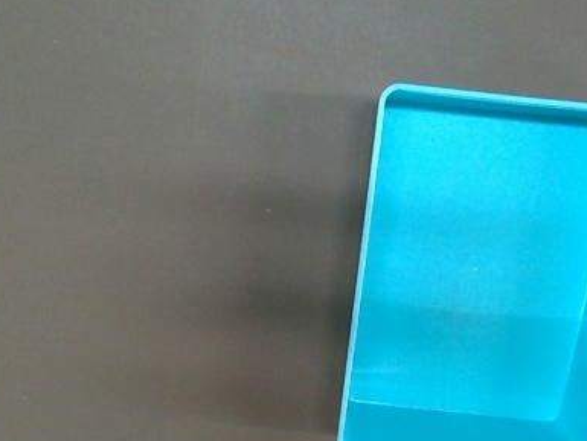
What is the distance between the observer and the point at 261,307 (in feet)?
1.87

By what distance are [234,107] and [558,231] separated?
0.32 meters

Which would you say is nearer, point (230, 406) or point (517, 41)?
point (517, 41)

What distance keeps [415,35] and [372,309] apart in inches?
9.84

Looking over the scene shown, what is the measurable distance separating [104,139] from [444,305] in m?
0.35

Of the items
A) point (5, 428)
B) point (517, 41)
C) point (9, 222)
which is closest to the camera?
point (517, 41)

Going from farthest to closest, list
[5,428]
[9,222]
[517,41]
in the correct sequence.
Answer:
[5,428]
[9,222]
[517,41]

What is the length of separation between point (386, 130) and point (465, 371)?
249mm

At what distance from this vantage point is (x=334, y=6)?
0.52 meters

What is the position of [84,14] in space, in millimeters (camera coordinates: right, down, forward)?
(-182, -179, 526)

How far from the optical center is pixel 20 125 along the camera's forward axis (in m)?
0.55

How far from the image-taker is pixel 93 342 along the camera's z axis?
58.7 centimetres

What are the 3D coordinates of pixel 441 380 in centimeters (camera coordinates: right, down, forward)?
(14.7, 16.0, 57.6)

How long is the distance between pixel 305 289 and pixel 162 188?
6.47 inches

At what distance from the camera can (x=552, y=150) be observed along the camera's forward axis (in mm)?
527

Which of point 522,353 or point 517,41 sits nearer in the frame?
point 517,41

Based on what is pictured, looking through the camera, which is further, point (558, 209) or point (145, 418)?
point (145, 418)

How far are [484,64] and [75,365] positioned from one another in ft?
1.59

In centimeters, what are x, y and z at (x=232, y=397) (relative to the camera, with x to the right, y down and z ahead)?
(-6.2, 18.0, 59.1)

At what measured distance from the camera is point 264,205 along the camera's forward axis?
1.809 feet

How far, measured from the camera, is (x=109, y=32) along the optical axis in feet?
1.73

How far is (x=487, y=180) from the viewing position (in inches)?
21.10

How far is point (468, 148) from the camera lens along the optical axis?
0.53 m
